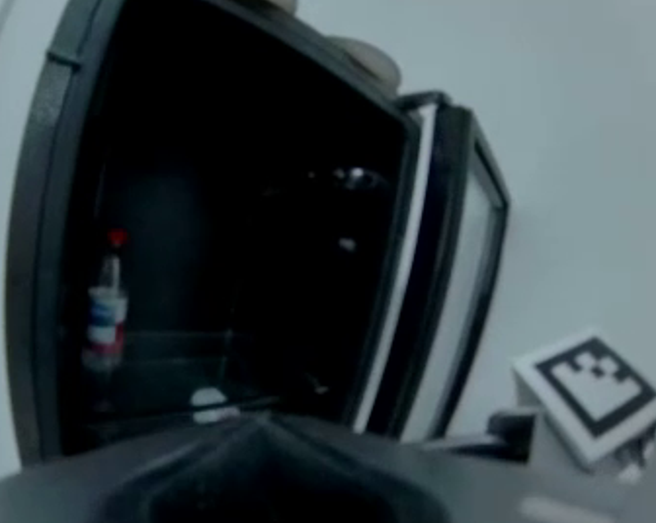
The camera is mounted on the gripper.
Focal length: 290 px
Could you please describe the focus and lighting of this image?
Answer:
Somewhat blurry, with a very dark interior
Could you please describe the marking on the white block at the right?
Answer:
It has a thick black square outline with a blocky black-and-white pattern inside.
depth of the bottle at [104, 321]
Answer:
342 mm
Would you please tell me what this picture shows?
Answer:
A tilted wrist-camera view shows an open, dark fridge-like cabinet with a bottle inside, next to a pale wall and a block bearing a printed marker.
